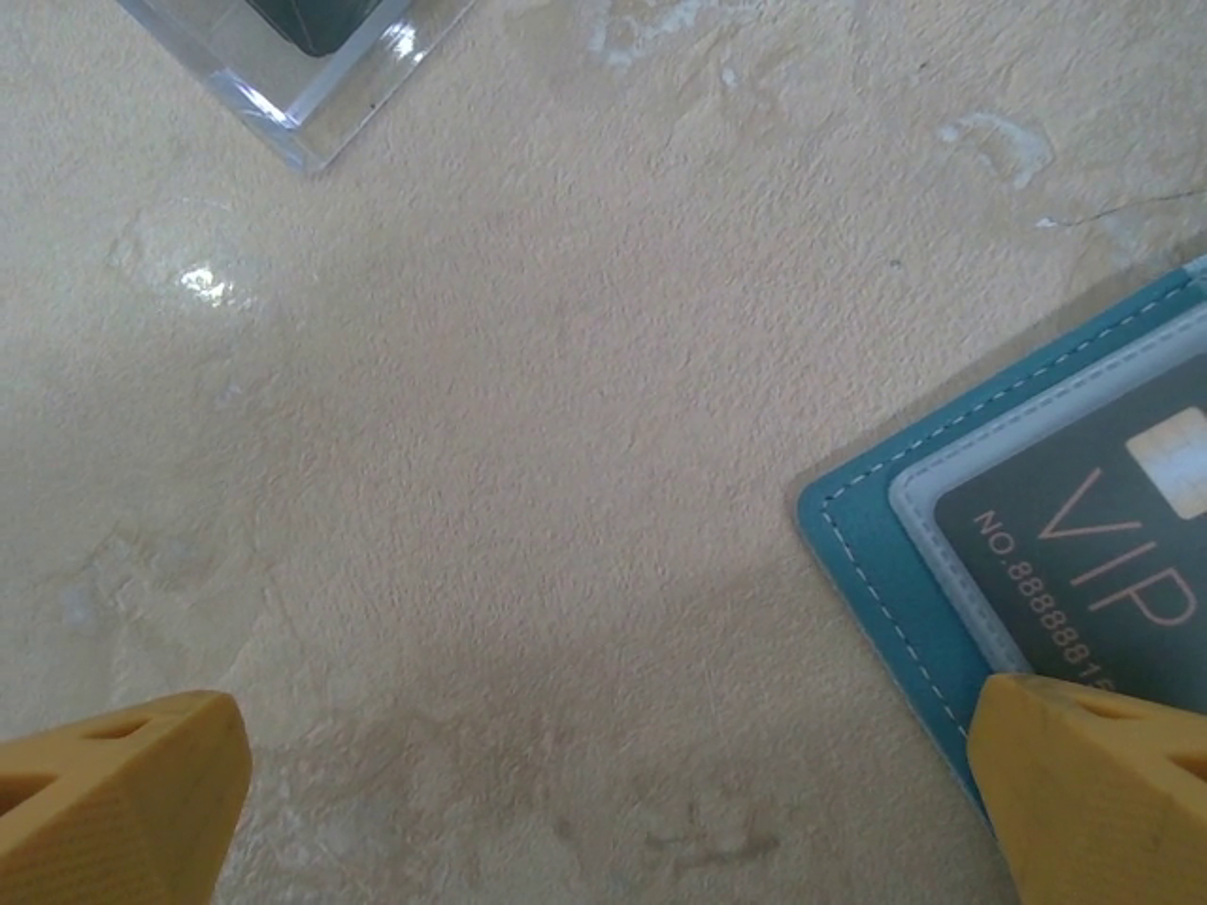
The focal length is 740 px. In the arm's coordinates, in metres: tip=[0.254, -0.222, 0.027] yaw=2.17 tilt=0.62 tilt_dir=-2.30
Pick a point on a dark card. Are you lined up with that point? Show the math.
Dark card: pixel (1079, 536)
Spot straight below the gripper: (616, 697)
Error right in the picture ≈ 0.058 m
Error up in the picture ≈ 0.023 m
Picture right, in the arm's axes = (cos(yaw), sin(yaw)) = (cos(2.17), sin(2.17)) = (-0.564, 0.826)
Picture up, in the arm's axes = (-sin(yaw), cos(yaw)) = (-0.826, -0.564)
Move = error right * picture right + error up * picture up = 0.058 * (-0.564, 0.826) + 0.023 * (-0.826, -0.564) = (-0.052, 0.035) m
Goal = tip + move = (0.254, -0.222) + (-0.052, 0.035) = (0.202, -0.187) m
Length of the move = sqrt((-0.052)^2 + 0.035^2) = 0.063 m
Lined up (within 0.02 m)? 0.063 >= 0.02, so no
